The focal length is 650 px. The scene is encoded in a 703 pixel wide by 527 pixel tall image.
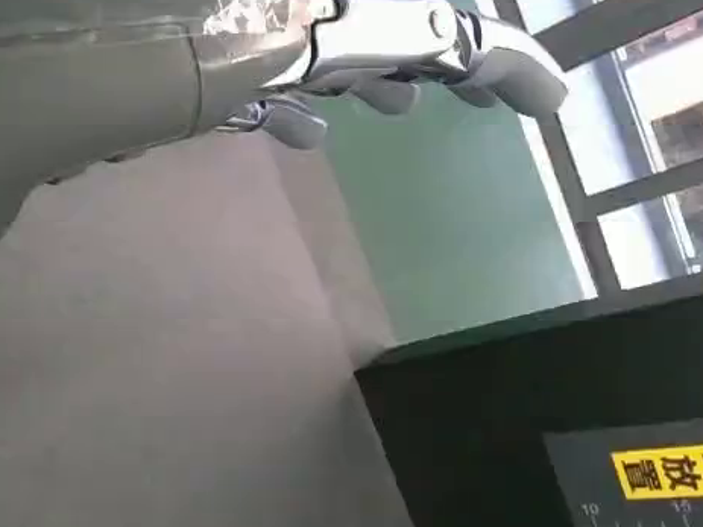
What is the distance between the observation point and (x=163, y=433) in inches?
8.87

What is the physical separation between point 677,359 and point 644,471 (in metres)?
0.05

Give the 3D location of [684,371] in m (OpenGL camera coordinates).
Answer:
(0.111, -0.036, -0.207)

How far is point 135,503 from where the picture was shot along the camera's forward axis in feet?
0.69

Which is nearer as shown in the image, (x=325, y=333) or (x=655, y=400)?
(x=655, y=400)

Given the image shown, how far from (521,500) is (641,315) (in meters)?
0.10

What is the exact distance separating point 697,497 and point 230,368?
175mm

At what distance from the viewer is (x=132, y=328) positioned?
0.23 m

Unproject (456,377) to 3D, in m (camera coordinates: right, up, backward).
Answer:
(0.044, -0.048, -0.270)

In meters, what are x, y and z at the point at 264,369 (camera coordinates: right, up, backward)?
(-0.034, -0.043, -0.266)

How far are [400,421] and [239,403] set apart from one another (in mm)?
81

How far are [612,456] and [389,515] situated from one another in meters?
0.11

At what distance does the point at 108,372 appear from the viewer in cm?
21.6

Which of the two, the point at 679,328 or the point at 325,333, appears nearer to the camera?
the point at 679,328

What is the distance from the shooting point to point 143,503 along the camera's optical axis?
213mm

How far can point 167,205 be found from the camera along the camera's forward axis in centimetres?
25.1

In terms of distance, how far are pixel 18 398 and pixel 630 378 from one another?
0.20 metres

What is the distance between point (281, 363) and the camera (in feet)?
0.90

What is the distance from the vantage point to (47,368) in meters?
0.20

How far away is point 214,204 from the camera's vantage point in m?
0.27
